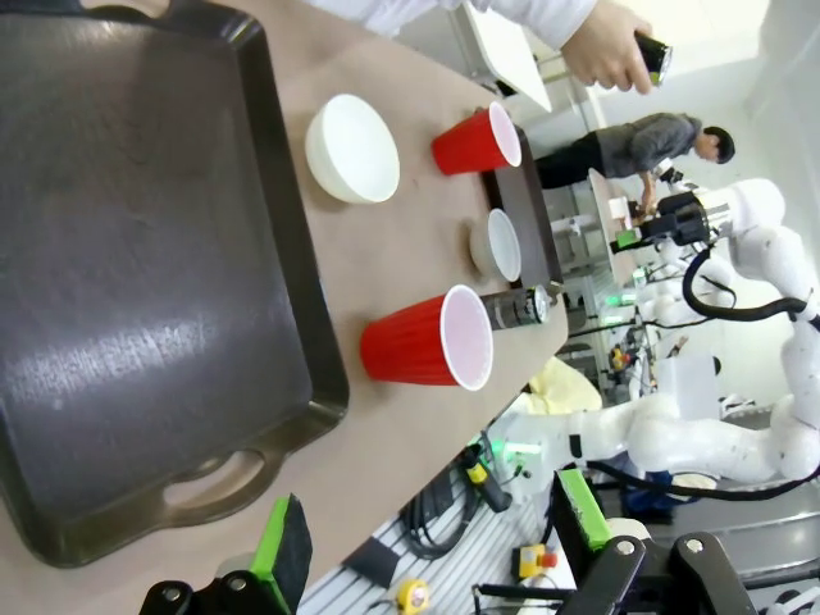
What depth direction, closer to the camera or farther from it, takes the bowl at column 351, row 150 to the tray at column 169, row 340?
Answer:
closer
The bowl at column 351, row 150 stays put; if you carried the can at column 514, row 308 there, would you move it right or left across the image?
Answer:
left
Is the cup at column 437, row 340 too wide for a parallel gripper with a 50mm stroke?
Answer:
yes
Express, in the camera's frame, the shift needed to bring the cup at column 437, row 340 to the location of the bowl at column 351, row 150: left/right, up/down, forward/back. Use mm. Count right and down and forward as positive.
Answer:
-78, -175, 29
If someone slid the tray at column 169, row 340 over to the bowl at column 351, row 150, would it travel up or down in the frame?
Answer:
up
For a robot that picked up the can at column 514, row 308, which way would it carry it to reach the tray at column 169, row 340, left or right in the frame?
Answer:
left
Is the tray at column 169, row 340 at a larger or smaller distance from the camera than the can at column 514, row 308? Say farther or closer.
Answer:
closer
